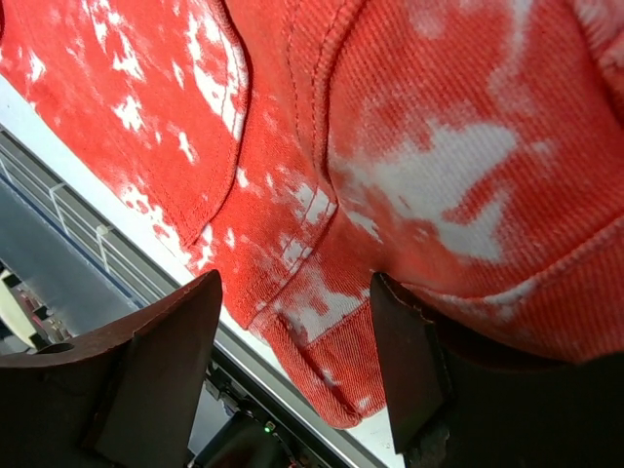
Operator: Out of the surface at (567, 349) and the surface at (98, 40), which is closer in?
Robot: The surface at (567, 349).
Operator: Which of the surface at (428, 231) and the surface at (111, 309) is at the front, depth-wise?
Robot: The surface at (428, 231).
Operator: How big is the depth gap between the surface at (321, 248) and the surface at (466, 132)? (Unit: m)
Robot: 0.065 m.
Operator: Tell me if the surface at (500, 322) is nearer to the camera than 0.2 m.
Robot: Yep.
Operator: need distance the surface at (466, 132) to the surface at (500, 322)
(Unit: m)
Robot: 0.045 m.
